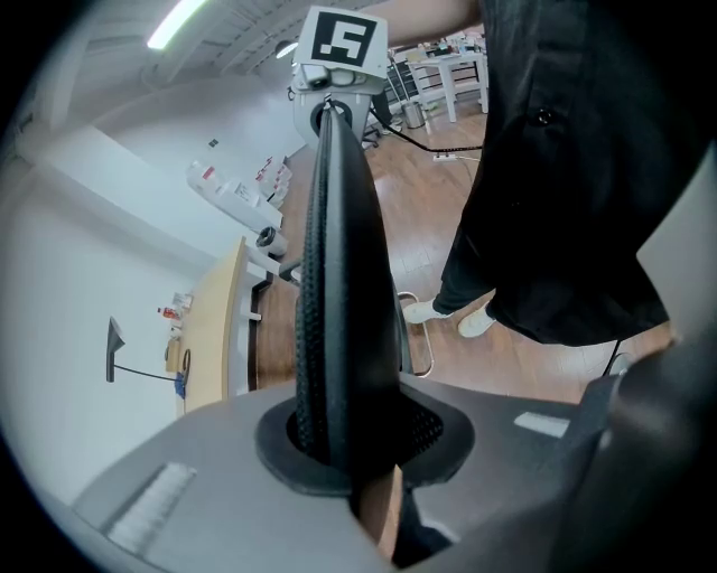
[request] what is distance between point x=430, y=200 and point x=220, y=252
Give it in feet. Answer in JSON.
[reply] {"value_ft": 6.2}
[request] Point x=430, y=200 is how far from the camera in feet? Answer in JSON.
[reply] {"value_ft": 3.9}
[request] Estimate the true distance between point x=259, y=366 and point x=434, y=178. Give it in feet. Answer in JSON.
[reply] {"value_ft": 8.0}
[request] In this picture, how far from the camera is point x=429, y=212 in feet? Answer in JSON.
[reply] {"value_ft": 3.8}
